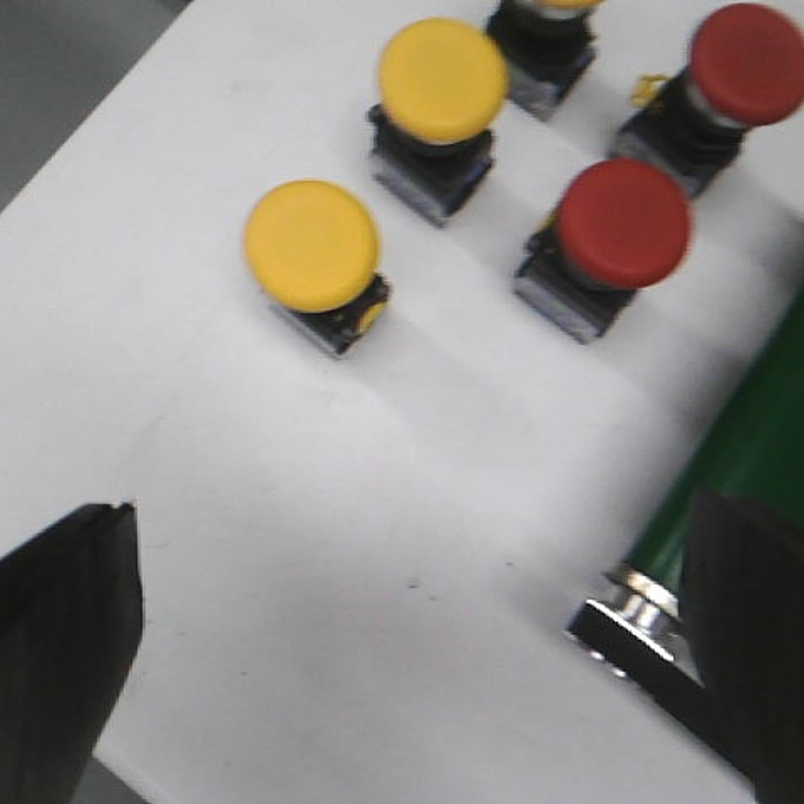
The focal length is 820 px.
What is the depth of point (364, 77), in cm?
31.8
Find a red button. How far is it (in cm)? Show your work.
Position in the image: (623, 225)
Edge pixels: (564, 194), (684, 254)
Apparent size = √((684 - 564)² + (254 - 194)²) = 134 px
Actual size ≈ 3.8 cm
Depth = focal length × actual size / apparent size = 820 × 3.8 / 134 = 23.3 cm
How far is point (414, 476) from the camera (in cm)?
29.1
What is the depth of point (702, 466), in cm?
23.1
